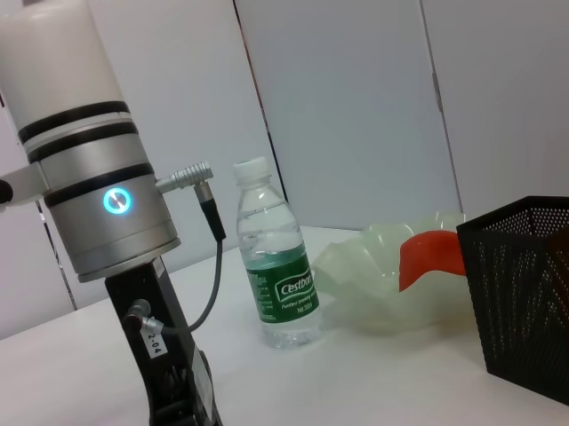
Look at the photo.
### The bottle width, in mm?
approx. 59 millimetres

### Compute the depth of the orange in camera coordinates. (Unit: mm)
approx. 473 millimetres

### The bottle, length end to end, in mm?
approx. 176 millimetres

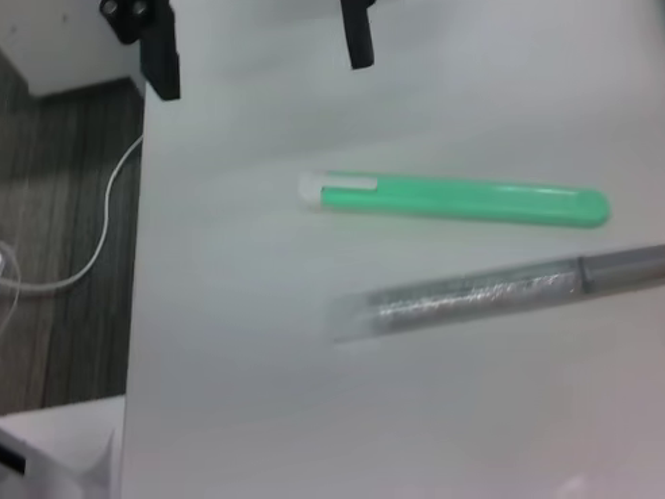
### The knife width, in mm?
approx. 17 millimetres

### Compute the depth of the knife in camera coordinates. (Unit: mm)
approx. 340 millimetres

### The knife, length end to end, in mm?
approx. 130 millimetres

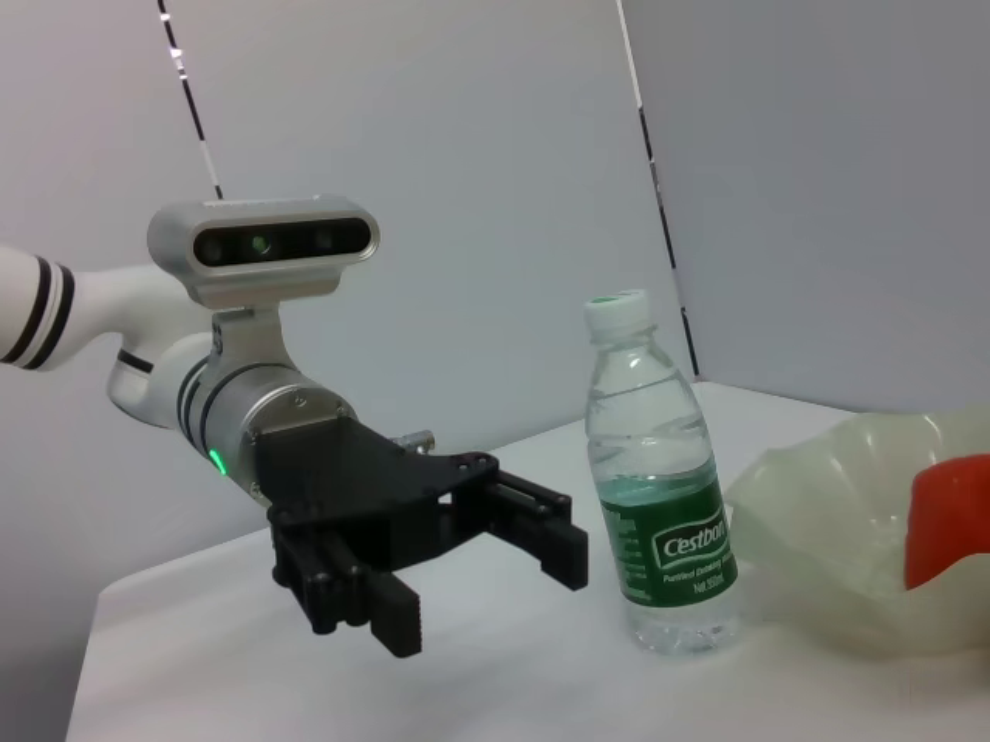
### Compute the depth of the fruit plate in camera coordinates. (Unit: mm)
approx. 516 millimetres

